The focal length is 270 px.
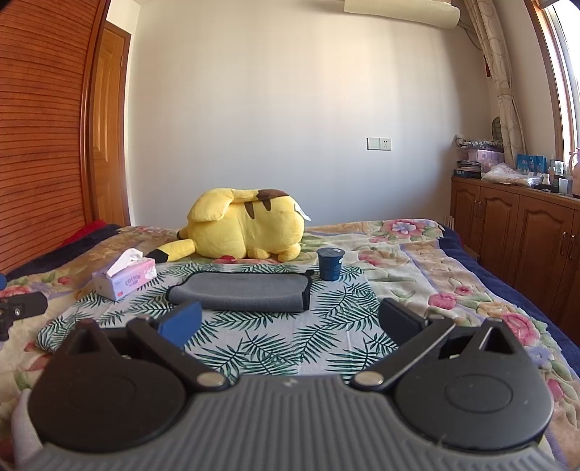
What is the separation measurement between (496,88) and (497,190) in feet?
2.490

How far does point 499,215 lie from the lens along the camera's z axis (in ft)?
3.730

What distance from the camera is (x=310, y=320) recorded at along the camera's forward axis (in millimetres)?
462

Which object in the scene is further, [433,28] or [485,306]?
[433,28]

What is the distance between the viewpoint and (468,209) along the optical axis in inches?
57.90

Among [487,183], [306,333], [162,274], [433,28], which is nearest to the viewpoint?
[306,333]

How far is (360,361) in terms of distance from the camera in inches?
13.74

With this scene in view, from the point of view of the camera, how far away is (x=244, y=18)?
1.450 metres

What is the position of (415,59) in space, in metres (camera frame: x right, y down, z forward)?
(0.892, -1.281, 1.458)

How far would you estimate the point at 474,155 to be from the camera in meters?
1.411

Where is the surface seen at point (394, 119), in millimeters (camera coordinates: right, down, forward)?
(700, -808, 1610)

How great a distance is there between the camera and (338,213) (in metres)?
1.819

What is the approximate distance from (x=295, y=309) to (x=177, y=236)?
727mm

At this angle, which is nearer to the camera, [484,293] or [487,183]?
[484,293]

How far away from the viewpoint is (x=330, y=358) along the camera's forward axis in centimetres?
35.9

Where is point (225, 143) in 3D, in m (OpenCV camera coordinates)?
(-0.458, -0.655, 1.737)

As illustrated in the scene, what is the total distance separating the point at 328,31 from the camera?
145.7 centimetres

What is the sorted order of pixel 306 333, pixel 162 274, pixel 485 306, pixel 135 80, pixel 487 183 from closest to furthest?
pixel 306 333, pixel 485 306, pixel 162 274, pixel 487 183, pixel 135 80

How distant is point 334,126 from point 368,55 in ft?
1.997

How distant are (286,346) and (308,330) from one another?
0.183 feet

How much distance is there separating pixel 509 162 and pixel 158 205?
2.506 metres

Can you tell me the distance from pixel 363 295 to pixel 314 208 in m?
1.317

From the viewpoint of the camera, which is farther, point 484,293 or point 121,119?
point 121,119
